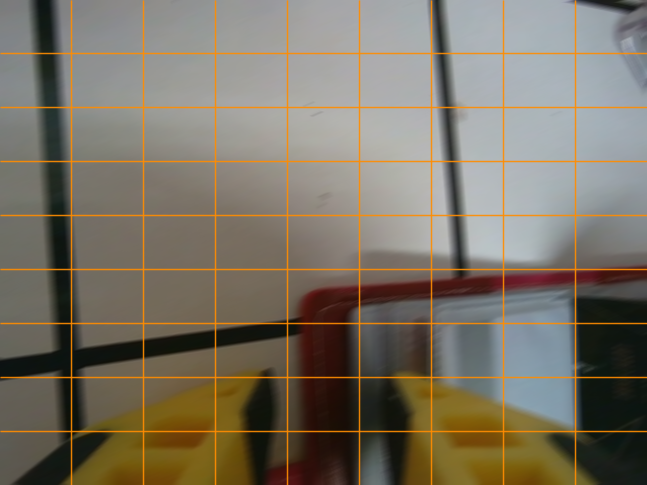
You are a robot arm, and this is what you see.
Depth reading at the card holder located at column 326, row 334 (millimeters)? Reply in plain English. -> The camera is 97 mm from the card holder located at column 326, row 334.
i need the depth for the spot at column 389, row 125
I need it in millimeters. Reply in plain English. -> Roughly 110 mm from the viewpoint.
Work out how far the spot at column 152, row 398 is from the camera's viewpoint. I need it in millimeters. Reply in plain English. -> Its depth is about 86 mm.
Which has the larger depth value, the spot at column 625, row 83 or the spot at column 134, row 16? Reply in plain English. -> The spot at column 625, row 83, it's more distant.
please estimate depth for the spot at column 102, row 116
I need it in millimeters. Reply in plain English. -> Roughly 85 mm from the viewpoint.
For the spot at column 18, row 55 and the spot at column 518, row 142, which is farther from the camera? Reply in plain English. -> The spot at column 518, row 142 is more distant.
